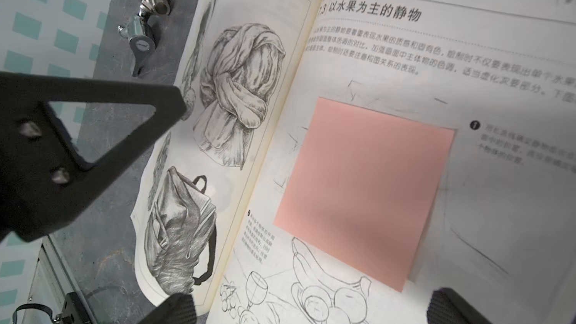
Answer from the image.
**Question:** Would pulling the open sketch book toward the used sticky note mean dragging it to the right in the image?
**Answer:** no

**Question:** To put a marker next to the used sticky note on the side nearest the open sketch book, should it go on the left or right of the used sticky note in the photo?
**Answer:** right

**Question:** In top-left-origin pixel coordinates, would checking whether the y of the open sketch book is below the y of the used sticky note numerically return true?
**Answer:** yes

